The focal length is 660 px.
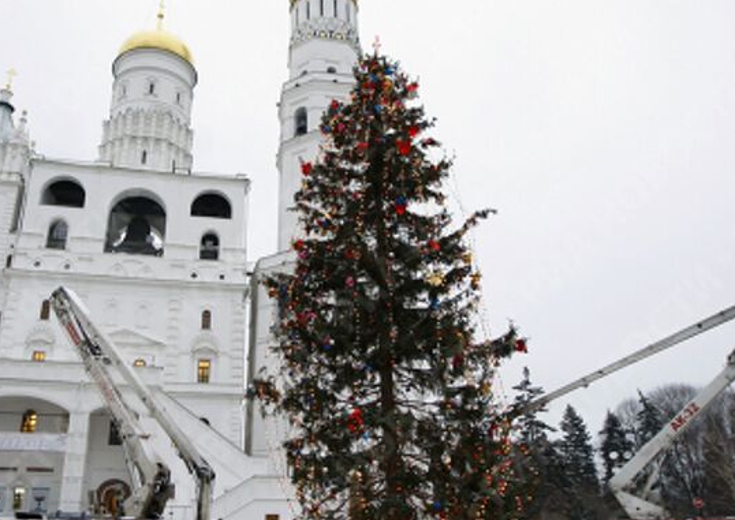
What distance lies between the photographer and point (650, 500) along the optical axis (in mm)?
21645

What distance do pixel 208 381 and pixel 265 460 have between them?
8.33 m

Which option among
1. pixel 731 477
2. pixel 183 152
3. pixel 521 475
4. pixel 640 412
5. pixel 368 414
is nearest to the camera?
pixel 368 414

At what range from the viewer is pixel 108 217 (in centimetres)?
3980

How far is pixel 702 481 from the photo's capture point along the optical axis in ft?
161

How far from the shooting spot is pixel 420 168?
15.5m

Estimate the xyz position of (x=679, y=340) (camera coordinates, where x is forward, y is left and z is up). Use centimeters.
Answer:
(2026, -906, -235)

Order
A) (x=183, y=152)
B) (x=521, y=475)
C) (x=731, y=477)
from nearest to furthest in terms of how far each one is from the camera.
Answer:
1. (x=521, y=475)
2. (x=731, y=477)
3. (x=183, y=152)

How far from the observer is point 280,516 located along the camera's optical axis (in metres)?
26.0

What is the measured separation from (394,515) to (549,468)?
33.8 meters

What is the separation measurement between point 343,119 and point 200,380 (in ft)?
81.0

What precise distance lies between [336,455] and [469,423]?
110 inches

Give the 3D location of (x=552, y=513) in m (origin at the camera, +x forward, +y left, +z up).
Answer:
(43.61, -11.71, -16.22)

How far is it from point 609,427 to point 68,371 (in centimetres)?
4887

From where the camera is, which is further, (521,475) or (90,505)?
(90,505)

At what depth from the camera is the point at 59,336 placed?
35.0 metres

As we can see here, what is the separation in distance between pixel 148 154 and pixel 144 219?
466cm

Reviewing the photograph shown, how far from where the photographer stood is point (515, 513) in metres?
13.7

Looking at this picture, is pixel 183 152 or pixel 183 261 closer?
pixel 183 261

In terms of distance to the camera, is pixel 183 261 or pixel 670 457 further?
pixel 670 457

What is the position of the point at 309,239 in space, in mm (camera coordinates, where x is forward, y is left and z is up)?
(15530, 1384, 484)

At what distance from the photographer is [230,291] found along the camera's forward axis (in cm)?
3865

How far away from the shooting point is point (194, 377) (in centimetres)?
3637
